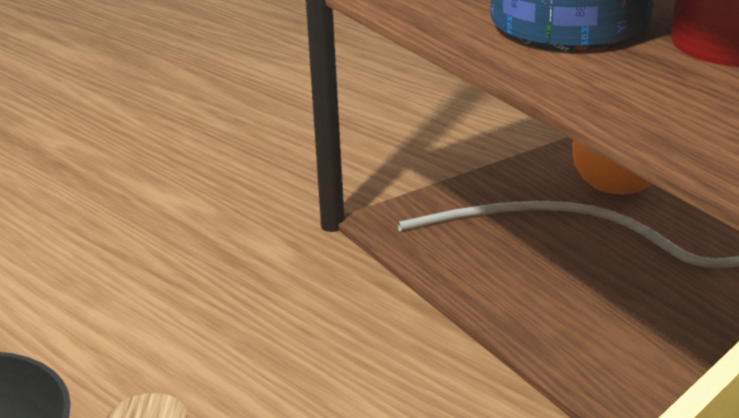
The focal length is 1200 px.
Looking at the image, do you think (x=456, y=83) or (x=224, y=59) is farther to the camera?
(x=224, y=59)

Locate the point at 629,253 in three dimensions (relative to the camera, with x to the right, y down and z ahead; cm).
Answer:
(16.1, 2.8, 74.9)

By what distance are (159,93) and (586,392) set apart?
1.652ft

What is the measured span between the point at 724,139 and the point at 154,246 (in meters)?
0.394

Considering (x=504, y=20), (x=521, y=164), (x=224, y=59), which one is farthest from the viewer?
(x=224, y=59)

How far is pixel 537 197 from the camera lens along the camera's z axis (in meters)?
0.814

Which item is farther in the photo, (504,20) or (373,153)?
(373,153)

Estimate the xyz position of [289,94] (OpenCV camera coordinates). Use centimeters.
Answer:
(-6.6, -9.4, 98.7)

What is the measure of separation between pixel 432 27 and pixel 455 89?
32.1 cm

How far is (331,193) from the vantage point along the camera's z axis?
0.780 meters

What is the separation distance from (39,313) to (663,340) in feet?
1.203

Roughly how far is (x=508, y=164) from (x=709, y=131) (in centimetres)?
31.8

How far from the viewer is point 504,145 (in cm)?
89.4

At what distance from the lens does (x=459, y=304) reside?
0.708m

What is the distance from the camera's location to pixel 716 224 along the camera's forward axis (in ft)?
2.543

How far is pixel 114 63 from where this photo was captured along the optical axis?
105.8cm

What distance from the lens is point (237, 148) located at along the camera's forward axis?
0.906m

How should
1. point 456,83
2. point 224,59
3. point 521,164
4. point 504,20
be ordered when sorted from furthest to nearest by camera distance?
point 224,59 > point 456,83 > point 521,164 > point 504,20

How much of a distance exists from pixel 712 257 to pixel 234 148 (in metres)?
0.361

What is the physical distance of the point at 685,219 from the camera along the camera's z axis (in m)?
0.782

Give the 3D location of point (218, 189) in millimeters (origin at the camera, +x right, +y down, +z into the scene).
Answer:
(-107, -14, 851)

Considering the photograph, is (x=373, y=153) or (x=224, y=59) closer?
(x=373, y=153)

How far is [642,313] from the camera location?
69.3cm
